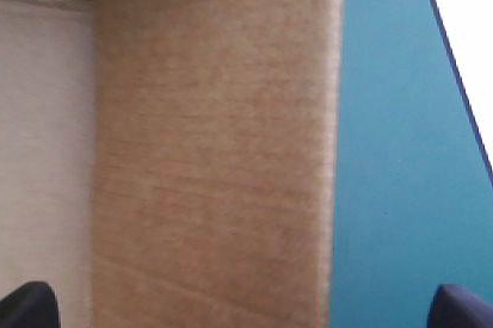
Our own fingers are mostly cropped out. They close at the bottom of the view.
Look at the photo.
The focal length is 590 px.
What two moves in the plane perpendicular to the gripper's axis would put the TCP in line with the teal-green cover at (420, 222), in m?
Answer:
Right by 0.073 meters and down by 0.031 meters
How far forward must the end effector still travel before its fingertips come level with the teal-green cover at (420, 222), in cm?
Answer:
Approx. 11.3 centimeters
